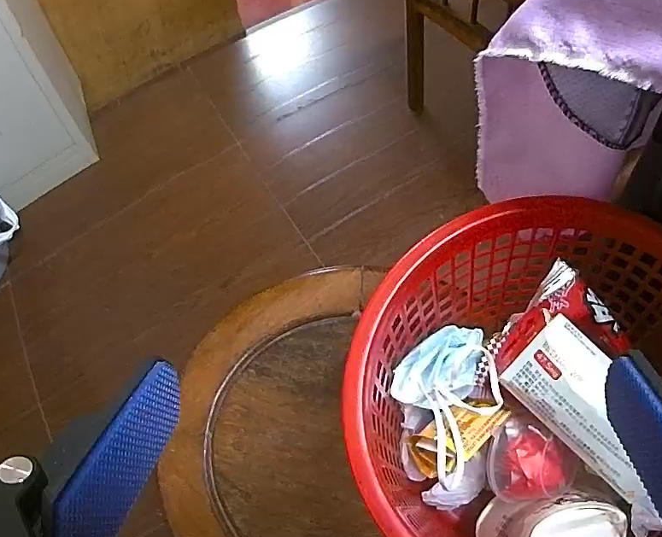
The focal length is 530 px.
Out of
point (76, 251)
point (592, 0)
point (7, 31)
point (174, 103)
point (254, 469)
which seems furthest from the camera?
point (174, 103)

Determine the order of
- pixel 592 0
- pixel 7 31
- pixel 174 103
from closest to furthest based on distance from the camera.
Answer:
pixel 592 0 < pixel 7 31 < pixel 174 103

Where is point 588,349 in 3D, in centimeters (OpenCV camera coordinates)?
(12.1, 4.1, 22.7)

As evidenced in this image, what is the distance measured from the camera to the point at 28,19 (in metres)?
0.877

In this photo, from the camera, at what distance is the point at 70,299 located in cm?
92.1

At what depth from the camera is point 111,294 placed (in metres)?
0.916

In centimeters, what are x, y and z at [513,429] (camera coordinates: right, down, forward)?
(9.2, 8.6, 25.3)

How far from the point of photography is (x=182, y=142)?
3.663 feet

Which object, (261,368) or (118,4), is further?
(118,4)

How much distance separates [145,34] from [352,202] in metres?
0.818

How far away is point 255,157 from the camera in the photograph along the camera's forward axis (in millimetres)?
1054

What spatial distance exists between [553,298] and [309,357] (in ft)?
0.734

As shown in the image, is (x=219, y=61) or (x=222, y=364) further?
(x=219, y=61)

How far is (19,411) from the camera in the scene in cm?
81.6

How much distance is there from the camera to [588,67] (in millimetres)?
159

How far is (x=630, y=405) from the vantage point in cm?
8.8

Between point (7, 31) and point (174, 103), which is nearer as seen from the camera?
point (7, 31)

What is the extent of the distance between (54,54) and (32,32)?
16.7cm

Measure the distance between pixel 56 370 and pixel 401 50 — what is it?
1033mm

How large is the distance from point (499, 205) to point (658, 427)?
0.615ft

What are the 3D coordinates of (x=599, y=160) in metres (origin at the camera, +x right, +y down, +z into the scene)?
(0.129, -0.051, 0.226)

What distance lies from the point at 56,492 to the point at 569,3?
20.4 cm

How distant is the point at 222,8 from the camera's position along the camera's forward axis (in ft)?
4.410
